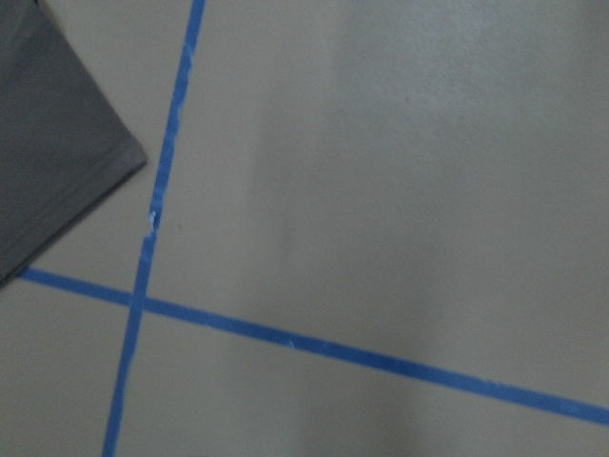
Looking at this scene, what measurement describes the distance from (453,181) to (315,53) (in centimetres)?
12.3

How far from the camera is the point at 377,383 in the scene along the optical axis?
0.902 feet

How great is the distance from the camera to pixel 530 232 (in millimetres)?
264

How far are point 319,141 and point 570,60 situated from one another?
15.9 centimetres

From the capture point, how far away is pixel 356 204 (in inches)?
11.09

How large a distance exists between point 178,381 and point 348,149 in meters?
0.19

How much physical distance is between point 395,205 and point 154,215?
0.17 meters

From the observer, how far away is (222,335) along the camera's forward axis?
29.3cm

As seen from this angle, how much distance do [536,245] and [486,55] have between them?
12.0 cm

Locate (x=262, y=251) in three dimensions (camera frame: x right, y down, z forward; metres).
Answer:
(-0.029, 0.016, 0.291)

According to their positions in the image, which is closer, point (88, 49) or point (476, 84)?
point (476, 84)

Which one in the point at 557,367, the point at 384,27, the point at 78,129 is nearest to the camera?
the point at 557,367

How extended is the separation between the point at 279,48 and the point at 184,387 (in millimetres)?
237

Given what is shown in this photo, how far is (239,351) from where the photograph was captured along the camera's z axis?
0.954ft

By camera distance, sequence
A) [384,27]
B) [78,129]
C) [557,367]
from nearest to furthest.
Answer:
[557,367] < [384,27] < [78,129]

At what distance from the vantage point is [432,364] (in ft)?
0.89

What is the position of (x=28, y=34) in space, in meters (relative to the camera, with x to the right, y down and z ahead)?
(-0.210, -0.145, 0.331)

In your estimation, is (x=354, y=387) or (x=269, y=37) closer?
(x=354, y=387)

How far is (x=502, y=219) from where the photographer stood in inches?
10.49

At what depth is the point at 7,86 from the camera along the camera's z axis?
332 millimetres

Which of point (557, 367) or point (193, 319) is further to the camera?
point (193, 319)

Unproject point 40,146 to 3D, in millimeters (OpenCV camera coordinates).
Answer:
(-196, -60, 325)

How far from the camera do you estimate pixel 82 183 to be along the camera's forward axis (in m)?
0.32
